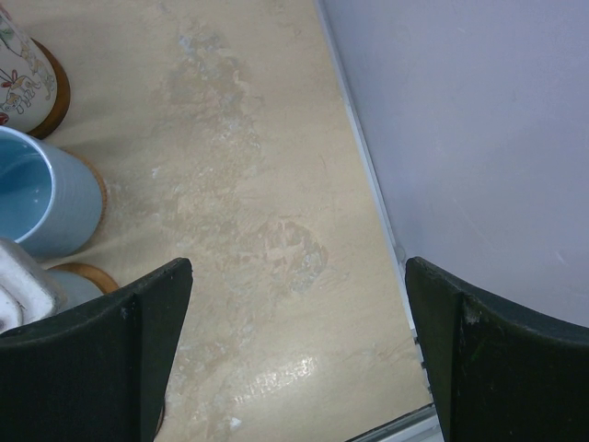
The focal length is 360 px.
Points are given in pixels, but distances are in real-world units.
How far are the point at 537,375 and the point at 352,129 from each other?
14.59 inches

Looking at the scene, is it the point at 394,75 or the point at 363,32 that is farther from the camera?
the point at 363,32

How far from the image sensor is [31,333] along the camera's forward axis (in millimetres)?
74

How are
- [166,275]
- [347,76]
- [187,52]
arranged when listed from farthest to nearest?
[347,76]
[187,52]
[166,275]

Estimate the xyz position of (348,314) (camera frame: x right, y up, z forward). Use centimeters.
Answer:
(5.1, -9.5, 38.9)

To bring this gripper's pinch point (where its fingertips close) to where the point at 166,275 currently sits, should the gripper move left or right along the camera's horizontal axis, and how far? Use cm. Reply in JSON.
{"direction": "left", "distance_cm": 4.4}

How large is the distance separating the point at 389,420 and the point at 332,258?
186 mm

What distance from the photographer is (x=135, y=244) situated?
348 millimetres

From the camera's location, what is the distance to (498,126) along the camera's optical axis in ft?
0.874

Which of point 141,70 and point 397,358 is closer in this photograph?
point 141,70

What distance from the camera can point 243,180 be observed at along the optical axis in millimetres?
377

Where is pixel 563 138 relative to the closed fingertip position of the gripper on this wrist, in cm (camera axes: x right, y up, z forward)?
(16.5, 7.0, 7.3)

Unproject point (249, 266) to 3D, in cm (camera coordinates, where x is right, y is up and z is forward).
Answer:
(-5.2, -4.2, 37.1)

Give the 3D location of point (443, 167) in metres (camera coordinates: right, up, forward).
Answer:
(0.132, 0.055, 0.335)

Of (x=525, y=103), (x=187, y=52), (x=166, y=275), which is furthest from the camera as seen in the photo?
(x=187, y=52)

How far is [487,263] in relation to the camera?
0.317 metres

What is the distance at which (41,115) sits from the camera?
1.050 feet

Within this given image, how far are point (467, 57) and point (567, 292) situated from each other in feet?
0.615

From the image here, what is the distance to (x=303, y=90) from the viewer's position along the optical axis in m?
0.401

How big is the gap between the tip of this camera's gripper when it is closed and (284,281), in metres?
0.232

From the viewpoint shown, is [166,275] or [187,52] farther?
[187,52]

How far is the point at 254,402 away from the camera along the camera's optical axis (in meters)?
0.359

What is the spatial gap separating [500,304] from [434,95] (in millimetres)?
272

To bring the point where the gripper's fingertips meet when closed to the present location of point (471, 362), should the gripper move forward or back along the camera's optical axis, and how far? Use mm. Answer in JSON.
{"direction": "back", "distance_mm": 57}

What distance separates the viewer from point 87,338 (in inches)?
3.06

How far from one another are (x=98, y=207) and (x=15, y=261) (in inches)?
5.14

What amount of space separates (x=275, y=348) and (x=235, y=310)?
0.057m
